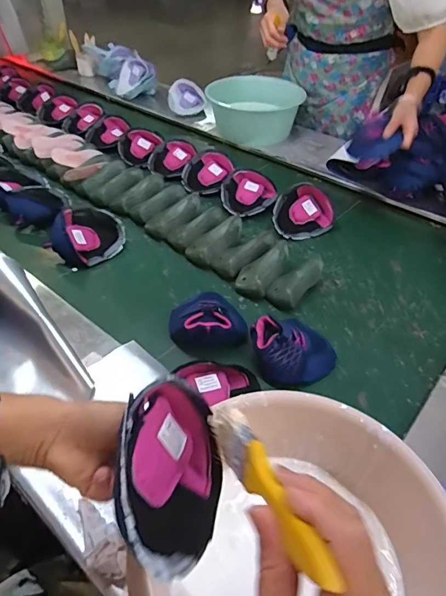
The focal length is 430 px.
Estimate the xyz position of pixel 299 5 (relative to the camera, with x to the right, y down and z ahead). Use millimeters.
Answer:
(221, -842, 1241)

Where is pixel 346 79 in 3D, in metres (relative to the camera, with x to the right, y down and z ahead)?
(0.377, -0.667, 1.317)

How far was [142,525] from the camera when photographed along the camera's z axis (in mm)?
292

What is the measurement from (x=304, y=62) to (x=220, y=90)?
282mm

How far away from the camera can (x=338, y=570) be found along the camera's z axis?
194 mm

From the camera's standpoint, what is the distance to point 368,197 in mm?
1179

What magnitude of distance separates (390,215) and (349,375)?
56.0 centimetres

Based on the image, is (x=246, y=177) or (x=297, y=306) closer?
(x=297, y=306)

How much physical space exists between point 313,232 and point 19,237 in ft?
2.324

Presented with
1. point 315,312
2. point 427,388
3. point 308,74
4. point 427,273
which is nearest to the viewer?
point 427,388

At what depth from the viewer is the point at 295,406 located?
0.517m

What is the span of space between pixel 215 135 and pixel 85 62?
86.5 cm

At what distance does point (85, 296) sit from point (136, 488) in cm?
61.2

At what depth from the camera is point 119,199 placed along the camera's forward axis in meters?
1.106

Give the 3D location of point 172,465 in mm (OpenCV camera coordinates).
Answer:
(-41, 135, 348)

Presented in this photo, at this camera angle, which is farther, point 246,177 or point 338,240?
point 246,177

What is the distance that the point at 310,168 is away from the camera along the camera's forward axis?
127.3 centimetres

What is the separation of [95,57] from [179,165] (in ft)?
3.130

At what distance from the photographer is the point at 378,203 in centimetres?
116.1

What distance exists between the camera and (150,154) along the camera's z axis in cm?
129.6

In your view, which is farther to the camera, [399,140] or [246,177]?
[246,177]

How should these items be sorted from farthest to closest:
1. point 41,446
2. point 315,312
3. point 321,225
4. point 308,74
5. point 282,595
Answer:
point 308,74 > point 321,225 > point 315,312 > point 41,446 > point 282,595

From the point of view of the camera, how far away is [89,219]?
3.183ft
